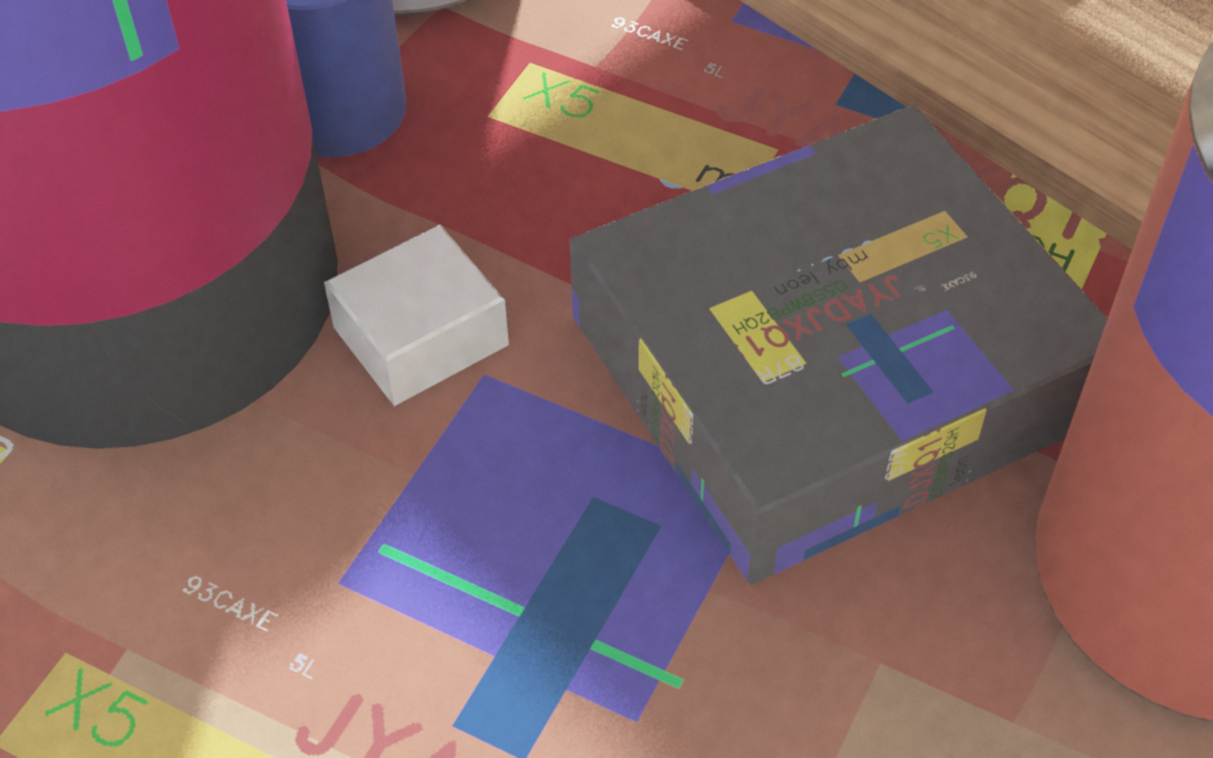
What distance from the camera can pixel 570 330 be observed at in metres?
0.367

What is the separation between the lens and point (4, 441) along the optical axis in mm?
350

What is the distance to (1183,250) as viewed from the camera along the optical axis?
0.796 feet

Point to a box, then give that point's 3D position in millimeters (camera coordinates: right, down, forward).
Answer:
(835, 336), at (44, -8, 331)

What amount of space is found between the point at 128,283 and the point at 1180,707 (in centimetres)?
20.5

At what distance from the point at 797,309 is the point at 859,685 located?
0.074m

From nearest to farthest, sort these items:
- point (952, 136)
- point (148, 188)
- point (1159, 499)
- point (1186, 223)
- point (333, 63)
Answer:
point (1186, 223) < point (1159, 499) < point (148, 188) < point (333, 63) < point (952, 136)

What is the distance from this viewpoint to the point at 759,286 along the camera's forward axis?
0.339 m

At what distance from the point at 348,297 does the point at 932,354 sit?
11.9 centimetres

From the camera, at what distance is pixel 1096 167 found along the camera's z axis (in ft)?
1.253

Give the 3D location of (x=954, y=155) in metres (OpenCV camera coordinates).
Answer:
(0.073, -0.047, 0.360)

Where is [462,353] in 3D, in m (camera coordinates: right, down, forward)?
(-0.030, -0.005, 0.356)

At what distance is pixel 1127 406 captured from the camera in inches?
10.65

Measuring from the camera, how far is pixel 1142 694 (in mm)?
308

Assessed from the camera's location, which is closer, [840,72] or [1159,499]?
[1159,499]

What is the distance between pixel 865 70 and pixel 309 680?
19.9 centimetres

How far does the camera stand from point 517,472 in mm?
345

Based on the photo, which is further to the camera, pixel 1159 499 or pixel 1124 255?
pixel 1124 255
